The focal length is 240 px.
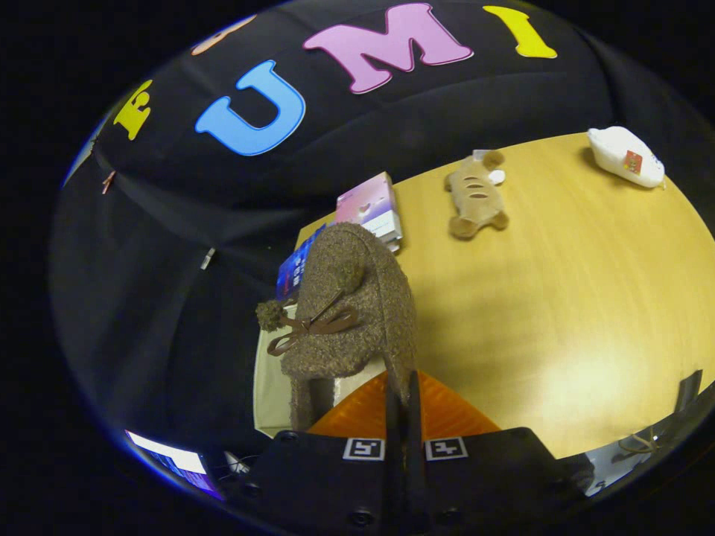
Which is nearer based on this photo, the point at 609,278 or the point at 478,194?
the point at 609,278

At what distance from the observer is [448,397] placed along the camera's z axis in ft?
0.31

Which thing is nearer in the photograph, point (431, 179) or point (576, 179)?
point (576, 179)

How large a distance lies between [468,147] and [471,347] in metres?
0.64

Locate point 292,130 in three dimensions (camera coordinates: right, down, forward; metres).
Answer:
(-0.217, -0.463, 0.602)

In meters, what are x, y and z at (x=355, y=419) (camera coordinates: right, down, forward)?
(-0.004, 0.071, 0.083)

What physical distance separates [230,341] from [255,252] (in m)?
0.48

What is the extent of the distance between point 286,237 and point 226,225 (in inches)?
11.86

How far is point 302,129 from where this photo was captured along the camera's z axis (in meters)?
0.60

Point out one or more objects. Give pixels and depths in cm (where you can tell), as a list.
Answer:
- light wooden table [593, 298]: 24.0 cm
- pale cream panel [269, 380]: 40.8 cm
- white plastic packet [626, 156]
- pink-and-white carton [372, 208]: 54.9 cm

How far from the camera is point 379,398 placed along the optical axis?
3.96 inches

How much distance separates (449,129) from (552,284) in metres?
0.56

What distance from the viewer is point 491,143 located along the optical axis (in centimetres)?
56.2

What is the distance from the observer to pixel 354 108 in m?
0.53

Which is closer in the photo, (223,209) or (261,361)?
(261,361)

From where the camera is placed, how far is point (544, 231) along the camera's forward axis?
349mm

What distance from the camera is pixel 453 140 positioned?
1.924 ft

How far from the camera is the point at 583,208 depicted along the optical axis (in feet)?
1.00
